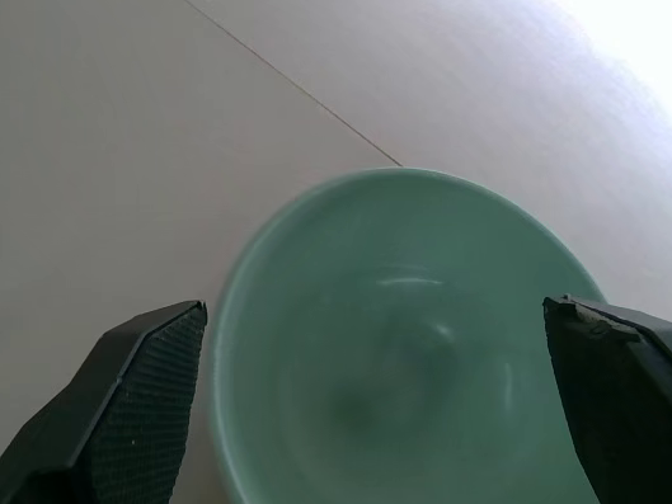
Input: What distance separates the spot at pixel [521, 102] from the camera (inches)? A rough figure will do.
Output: Approximately 12 in
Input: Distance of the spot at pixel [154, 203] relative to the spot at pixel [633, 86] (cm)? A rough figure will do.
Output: Approximately 33 cm
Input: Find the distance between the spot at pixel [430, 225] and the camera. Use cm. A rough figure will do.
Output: Approximately 17 cm
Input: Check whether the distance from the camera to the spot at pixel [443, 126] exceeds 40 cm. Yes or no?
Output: No
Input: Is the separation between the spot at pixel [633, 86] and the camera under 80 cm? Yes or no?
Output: Yes
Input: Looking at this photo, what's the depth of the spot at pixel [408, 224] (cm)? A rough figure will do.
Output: Approximately 17 cm
